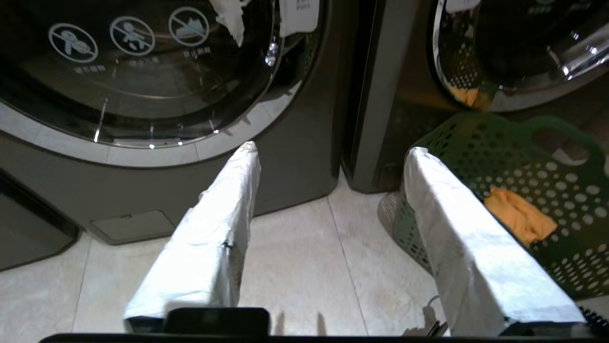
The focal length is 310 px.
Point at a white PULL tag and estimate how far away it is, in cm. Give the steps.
Pixel: (297, 20)
Opposite edges: (281, 18), (318, 18)
Size in the image = 318 − 281 = 37 px
Actual size ≈ 5.5 cm
Distance = focal length × actual size / size in the image = 310 × 5.5 / 37 = 46.1 cm
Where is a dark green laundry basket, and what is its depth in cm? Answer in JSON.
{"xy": [481, 143], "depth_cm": 72.0}
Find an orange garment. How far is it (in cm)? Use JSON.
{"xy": [531, 225], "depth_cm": 69.0}
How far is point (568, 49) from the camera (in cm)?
56.4
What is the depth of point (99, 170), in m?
0.566
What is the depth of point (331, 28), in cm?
47.4
